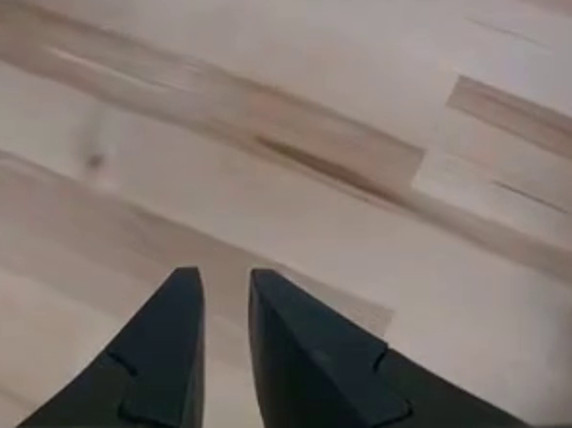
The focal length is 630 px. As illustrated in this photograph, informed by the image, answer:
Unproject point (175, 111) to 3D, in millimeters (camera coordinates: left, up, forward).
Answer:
(41, 38, 230)

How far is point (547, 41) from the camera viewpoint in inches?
9.27

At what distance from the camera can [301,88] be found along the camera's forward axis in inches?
9.14

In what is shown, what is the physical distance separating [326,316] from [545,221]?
0.588 feet

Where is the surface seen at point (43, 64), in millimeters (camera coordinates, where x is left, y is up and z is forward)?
(91, 56, 224)

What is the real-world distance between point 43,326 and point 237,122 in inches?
4.34

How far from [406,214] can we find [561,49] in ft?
0.255

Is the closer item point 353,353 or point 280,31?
point 353,353

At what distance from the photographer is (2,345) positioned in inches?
9.45

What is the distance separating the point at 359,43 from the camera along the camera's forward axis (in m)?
0.231

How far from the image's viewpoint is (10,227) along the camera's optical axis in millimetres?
233

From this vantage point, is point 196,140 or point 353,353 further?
point 196,140

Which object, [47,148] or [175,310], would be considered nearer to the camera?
[175,310]

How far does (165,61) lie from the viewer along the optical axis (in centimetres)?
22.7

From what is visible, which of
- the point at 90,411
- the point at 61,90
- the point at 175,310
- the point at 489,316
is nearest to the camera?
the point at 90,411

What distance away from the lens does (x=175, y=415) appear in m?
0.061

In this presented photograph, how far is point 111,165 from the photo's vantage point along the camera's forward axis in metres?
0.232

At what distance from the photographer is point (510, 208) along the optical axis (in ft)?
0.800

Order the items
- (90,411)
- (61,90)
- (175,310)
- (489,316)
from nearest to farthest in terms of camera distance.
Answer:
(90,411), (175,310), (61,90), (489,316)

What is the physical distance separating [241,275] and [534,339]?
0.360 feet

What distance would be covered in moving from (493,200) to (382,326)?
6.1 cm

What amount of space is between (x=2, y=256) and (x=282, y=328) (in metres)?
0.183

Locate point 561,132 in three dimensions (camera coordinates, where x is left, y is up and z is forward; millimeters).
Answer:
(-95, 29, 241)
